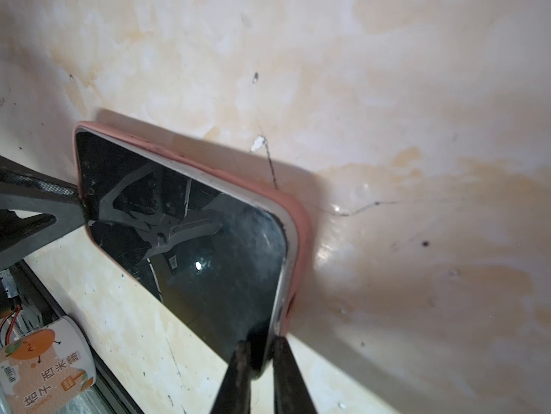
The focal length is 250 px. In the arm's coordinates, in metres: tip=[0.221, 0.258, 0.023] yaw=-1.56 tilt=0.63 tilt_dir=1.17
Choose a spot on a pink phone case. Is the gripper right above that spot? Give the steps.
Pink phone case: pixel (304, 223)
Spot straight below the gripper: (258, 352)
Offset right in the picture: about 0.013 m
Offset up in the picture: about 0.047 m
Picture right, in the arm's axes = (cos(yaw), sin(yaw)) = (cos(-1.56), sin(-1.56)) = (0.011, -1.000)
Picture up, in the arm's axes = (-sin(yaw), cos(yaw)) = (1.000, 0.011)
Move = offset right * picture right + offset up * picture up = 0.013 * (0.011, -1.000) + 0.047 * (1.000, 0.011) = (0.047, -0.012) m
Target = tip + move = (0.221, 0.258) + (0.047, -0.012) = (0.268, 0.246) m
Distance to move = sqrt(0.047^2 + (-0.012)^2) = 0.049 m
Lined up (within 0.02 m)? 0.049 >= 0.02, so no
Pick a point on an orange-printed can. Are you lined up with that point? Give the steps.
Orange-printed can: pixel (39, 371)
Spot straight below the gripper: (258, 352)
Offset right in the picture: about -0.213 m
Offset up in the picture: about -0.105 m
Picture right, in the arm's axes = (cos(yaw), sin(yaw)) = (cos(-1.56), sin(-1.56)) = (0.011, -1.000)
Picture up, in the arm's axes = (-sin(yaw), cos(yaw)) = (1.000, 0.011)
Move = offset right * picture right + offset up * picture up = -0.213 * (0.011, -1.000) + (-0.105) * (1.000, 0.011) = (-0.107, 0.212) m
Target = tip + move = (0.221, 0.258) + (-0.107, 0.212) = (0.114, 0.470) m
Distance to move = sqrt((-0.107)^2 + 0.212^2) = 0.237 m
Lined up (within 0.02 m)? 0.237 >= 0.02, so no
